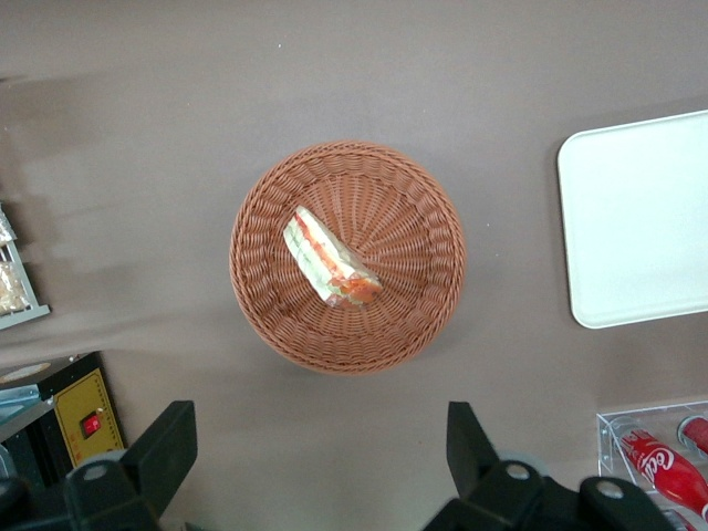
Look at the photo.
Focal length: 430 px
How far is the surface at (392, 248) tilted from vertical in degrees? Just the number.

89

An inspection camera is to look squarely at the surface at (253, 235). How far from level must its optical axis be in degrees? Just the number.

32

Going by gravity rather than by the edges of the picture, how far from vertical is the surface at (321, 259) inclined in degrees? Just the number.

42

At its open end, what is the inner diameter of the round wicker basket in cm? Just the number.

27.5

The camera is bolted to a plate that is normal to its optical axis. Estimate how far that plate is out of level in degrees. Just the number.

8

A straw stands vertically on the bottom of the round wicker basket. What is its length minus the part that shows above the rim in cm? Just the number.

4.3

